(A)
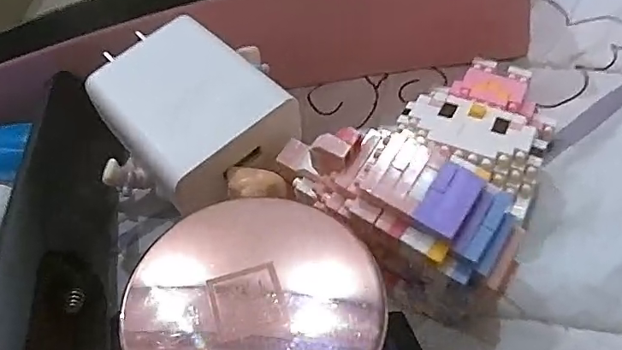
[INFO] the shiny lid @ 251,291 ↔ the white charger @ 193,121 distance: 52 mm
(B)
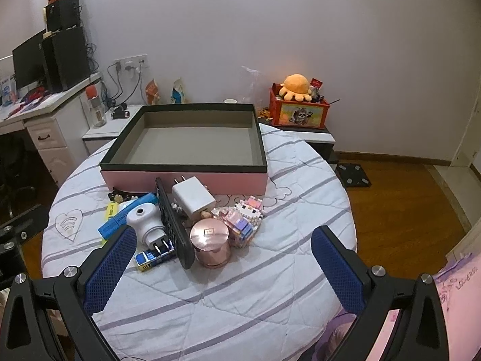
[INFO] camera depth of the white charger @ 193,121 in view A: 131 mm
